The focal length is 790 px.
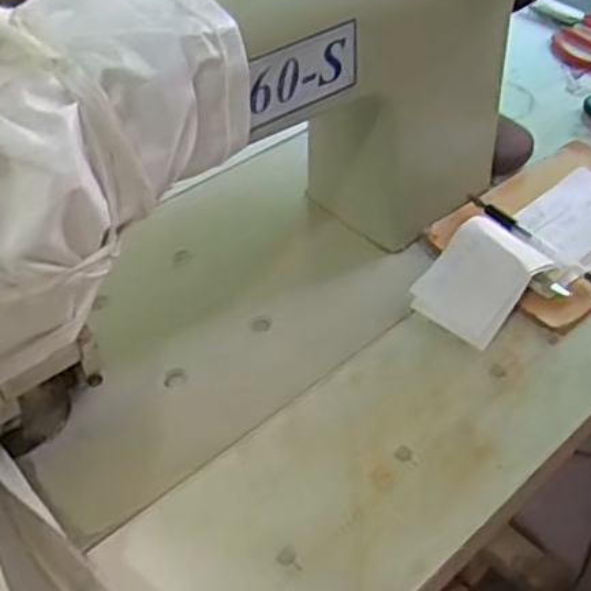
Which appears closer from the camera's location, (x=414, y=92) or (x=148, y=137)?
(x=148, y=137)

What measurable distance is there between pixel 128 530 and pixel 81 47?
27.0 centimetres

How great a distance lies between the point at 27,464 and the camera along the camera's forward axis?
1.696 ft

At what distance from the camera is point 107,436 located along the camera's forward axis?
1.729 feet

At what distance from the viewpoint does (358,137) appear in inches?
23.18

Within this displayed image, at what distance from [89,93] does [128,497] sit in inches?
9.49

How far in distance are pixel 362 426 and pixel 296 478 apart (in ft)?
0.19

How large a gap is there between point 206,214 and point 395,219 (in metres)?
0.17

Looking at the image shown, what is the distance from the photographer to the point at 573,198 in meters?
0.66

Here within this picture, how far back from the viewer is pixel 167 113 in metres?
0.42

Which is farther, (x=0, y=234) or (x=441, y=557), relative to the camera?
(x=441, y=557)

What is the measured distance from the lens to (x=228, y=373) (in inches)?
22.25

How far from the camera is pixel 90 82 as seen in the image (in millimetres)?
391

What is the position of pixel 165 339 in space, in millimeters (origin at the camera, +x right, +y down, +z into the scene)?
(-92, 32, 589)

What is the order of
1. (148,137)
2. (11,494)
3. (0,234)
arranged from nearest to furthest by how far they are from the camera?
(0,234)
(148,137)
(11,494)

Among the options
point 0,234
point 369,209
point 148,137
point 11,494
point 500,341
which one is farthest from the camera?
point 369,209

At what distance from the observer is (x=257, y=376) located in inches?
22.06

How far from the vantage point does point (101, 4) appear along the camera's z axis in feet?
1.38

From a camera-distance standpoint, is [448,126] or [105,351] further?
[448,126]

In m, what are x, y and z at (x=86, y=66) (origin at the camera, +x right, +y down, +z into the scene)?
(-0.098, -0.109, 0.391)

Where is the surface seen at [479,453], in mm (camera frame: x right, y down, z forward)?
(120, 103, 503)

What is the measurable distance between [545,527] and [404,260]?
0.77 meters

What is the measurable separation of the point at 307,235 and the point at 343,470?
0.730ft
